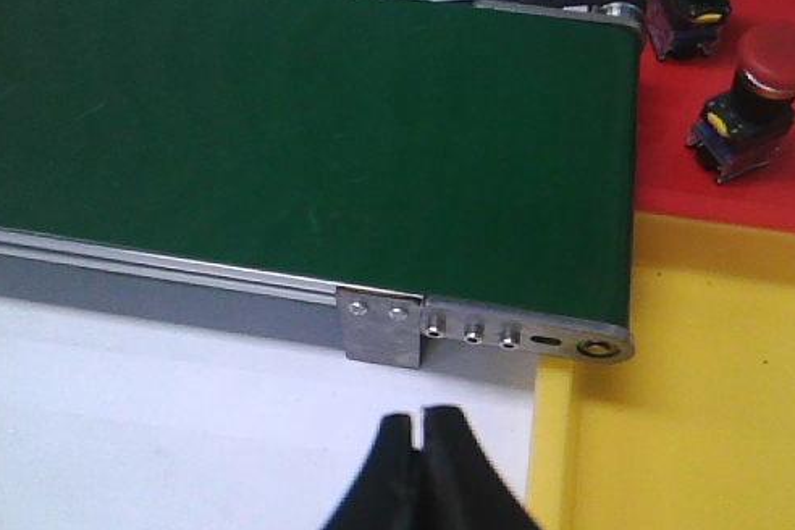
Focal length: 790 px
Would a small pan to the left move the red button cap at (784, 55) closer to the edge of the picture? Yes
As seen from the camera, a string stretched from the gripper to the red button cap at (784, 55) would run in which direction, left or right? Right
